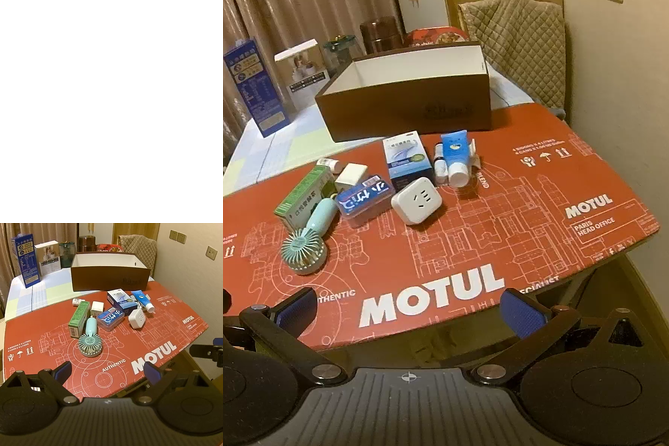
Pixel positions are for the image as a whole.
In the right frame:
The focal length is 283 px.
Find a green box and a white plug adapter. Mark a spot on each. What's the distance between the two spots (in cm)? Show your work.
Green box: at (302, 200), depth ~ 41.4 cm
White plug adapter: at (417, 200), depth ~ 37.8 cm
Offset in the image plane ~ 17.6 cm
Depth offset = 41.4 - 37.8 = 3.6 cm
Distance = sqrt(offset in the image plane**2 + depth offset**2) = sqrt(17.6**2 + 3.6**2) = 18.0 cm
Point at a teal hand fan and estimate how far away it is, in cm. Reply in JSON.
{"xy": [306, 247], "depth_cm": 36.7}
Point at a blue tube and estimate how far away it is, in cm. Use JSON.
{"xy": [455, 151], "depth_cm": 42.9}
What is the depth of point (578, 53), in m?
0.808
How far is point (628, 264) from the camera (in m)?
0.925
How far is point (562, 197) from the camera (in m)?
0.374
